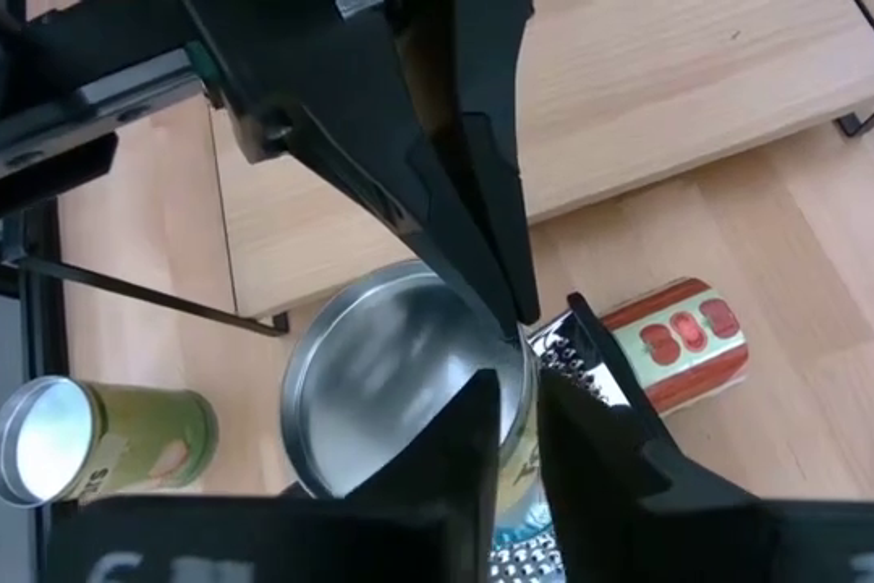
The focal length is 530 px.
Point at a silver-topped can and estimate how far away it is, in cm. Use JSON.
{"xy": [89, 439], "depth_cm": 27.0}
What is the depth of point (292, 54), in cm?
8.9
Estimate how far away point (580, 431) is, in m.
0.076
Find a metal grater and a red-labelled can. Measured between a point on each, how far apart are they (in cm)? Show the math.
Metal grater: pixel (531, 556), depth ≈ 23.8 cm
Red-labelled can: pixel (675, 329), depth ≈ 24.8 cm
Difference across the image ≈ 12.4 cm
Depth difference = 24.8 - 23.8 = 1.0 cm
Straight-line distance = √(difference across the image² + depth difference²) = √(12.4² + 1.0²) = 12.4 cm
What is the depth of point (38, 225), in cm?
42.9
